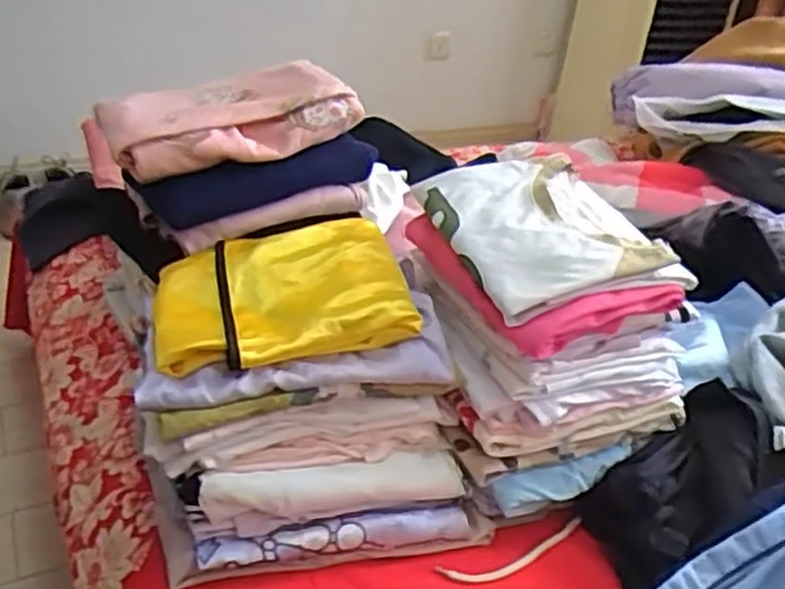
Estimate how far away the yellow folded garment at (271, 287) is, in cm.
71.5
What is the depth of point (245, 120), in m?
0.814
